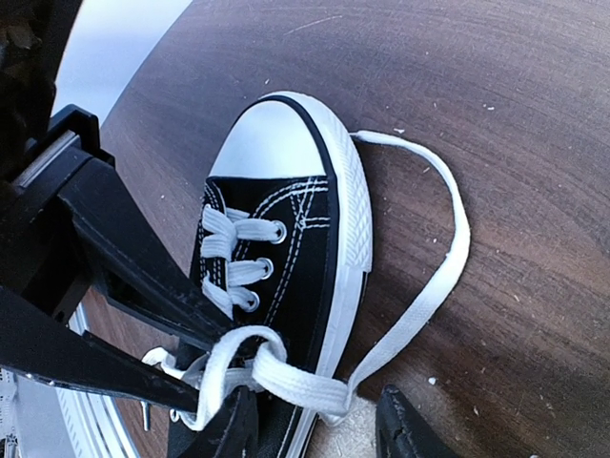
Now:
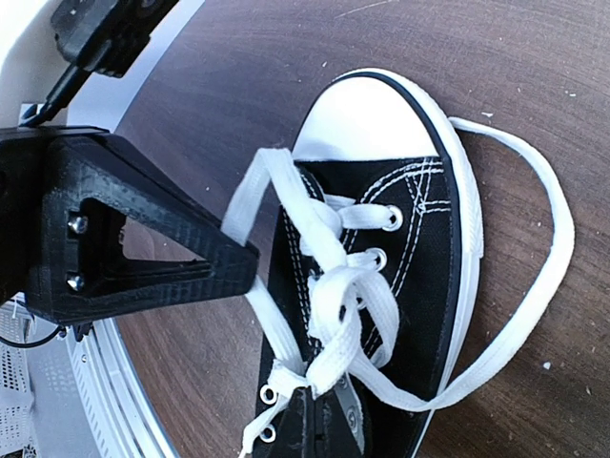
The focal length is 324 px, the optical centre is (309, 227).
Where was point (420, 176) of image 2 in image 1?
[304, 194]
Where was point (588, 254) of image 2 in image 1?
[484, 273]
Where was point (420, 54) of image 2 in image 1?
[348, 72]
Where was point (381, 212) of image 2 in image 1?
[269, 226]
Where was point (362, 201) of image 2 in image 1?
[254, 216]
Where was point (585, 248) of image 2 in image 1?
[482, 267]
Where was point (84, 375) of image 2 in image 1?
hidden
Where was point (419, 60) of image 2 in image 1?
[347, 77]
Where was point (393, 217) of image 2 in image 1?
[278, 231]
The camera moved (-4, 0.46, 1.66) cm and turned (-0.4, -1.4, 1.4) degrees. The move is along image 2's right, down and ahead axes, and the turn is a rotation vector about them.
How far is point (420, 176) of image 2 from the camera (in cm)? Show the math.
Same point in image 1: (304, 194)
Lens distortion: small
Without the rotation = (304, 194) rotated by (0.4, 1.4, -1.4) degrees = (311, 192)
Parallax in x = 311 - 420 = -109 px
Pixels from centre = 311 - 309 = 2 px
Depth = (focal length * move right - pixels from centre * move ahead) / parallax = (324 * (-4) - 2 * 1.66) / (-109) = (-1296 - 3.32) / (-109) = -1299.32 / (-109) = 11.9 cm
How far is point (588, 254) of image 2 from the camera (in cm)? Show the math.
Same point in image 1: (484, 273)
Lens distortion: too large to triangulate
Estimated depth ~ 9.6 cm
